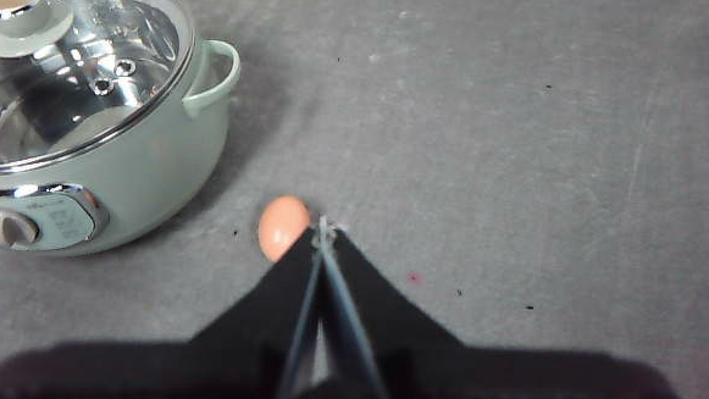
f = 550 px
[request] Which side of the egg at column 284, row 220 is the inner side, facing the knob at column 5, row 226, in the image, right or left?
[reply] left
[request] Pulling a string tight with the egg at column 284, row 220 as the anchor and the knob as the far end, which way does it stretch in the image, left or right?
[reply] left
